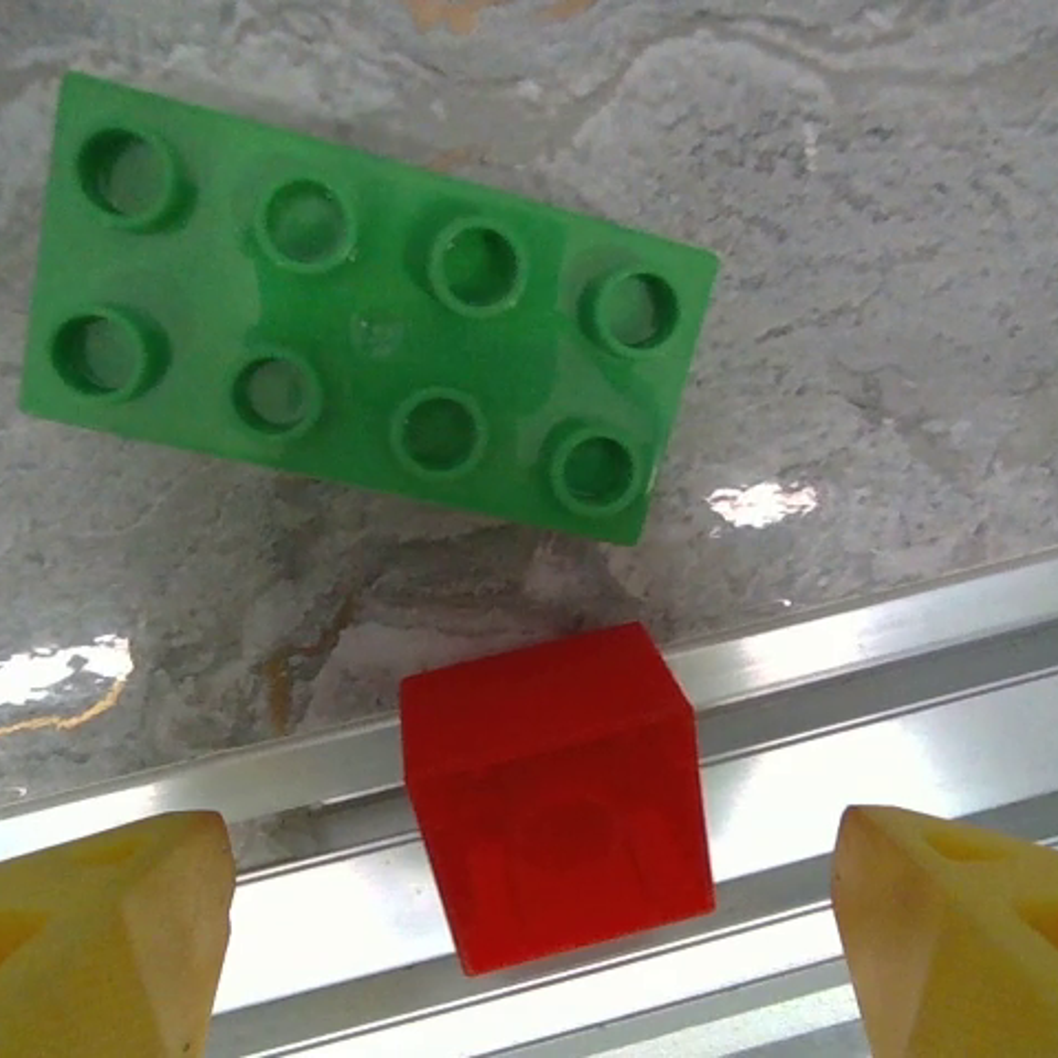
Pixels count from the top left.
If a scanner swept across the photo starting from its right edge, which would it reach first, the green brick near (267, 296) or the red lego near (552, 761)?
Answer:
the red lego
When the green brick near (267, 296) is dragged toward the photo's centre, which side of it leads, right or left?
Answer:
right
